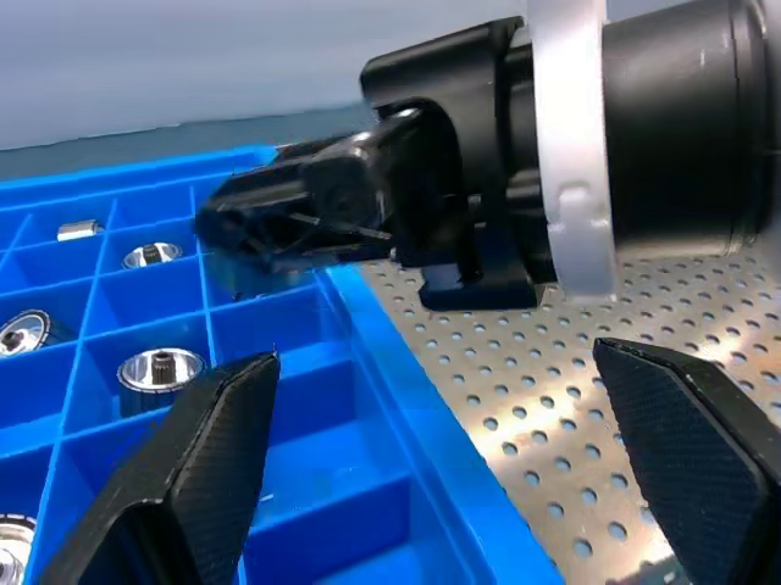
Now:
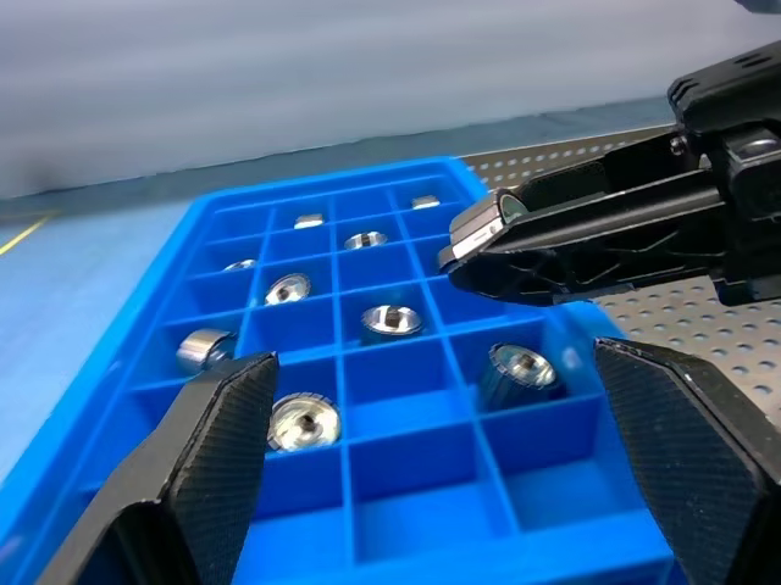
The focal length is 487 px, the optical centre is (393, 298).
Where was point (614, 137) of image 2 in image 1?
hidden
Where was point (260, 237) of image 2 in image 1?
[2, 255]
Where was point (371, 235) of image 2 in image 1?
[158, 248]
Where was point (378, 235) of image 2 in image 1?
[167, 248]
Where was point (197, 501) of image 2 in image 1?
on the gripper
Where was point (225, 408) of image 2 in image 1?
on the gripper
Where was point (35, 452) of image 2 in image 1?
out of view
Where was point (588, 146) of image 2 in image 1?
hidden
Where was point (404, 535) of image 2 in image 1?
out of view
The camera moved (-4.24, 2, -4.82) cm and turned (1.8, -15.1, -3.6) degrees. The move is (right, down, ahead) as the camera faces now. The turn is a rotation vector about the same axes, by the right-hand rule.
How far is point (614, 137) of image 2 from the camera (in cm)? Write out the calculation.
In image 1: hidden, so can't triangulate
Depth ≈ 57.3 cm
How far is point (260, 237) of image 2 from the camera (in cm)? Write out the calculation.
In image 1: (2, 255)
Lens distortion: too large to triangulate
Depth ≈ 37.7 cm
